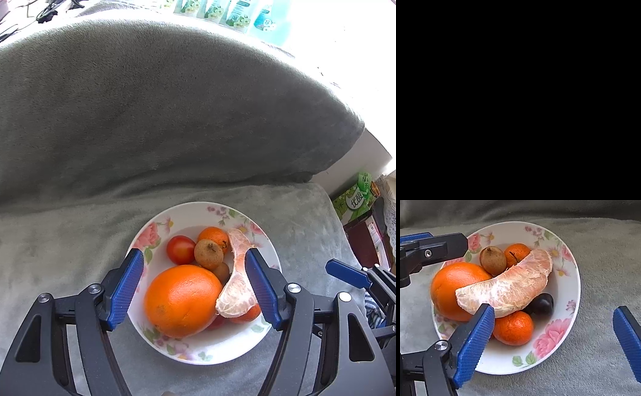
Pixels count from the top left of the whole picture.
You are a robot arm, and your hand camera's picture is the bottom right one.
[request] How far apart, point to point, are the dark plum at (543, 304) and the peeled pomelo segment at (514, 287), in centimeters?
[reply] About 3.5 cm apart.
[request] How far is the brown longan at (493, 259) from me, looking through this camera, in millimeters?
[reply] 192 mm, roughly.
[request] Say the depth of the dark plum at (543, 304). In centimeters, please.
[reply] Around 18.4 cm.
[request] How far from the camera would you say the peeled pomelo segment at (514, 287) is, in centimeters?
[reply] 16.9 cm or so.
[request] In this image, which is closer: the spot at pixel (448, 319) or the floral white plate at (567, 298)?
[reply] Should be the floral white plate at (567, 298).
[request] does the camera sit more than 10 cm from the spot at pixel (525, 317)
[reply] yes
